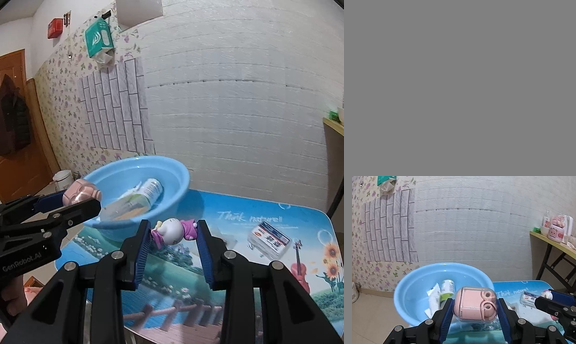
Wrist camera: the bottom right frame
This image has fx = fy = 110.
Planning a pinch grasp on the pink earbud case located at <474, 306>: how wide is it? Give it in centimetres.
about 4.3 centimetres
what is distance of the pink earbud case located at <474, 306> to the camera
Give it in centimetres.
about 10.3 centimetres
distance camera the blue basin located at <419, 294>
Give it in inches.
about 12.2 inches
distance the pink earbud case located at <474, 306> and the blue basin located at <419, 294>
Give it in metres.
about 0.276 metres
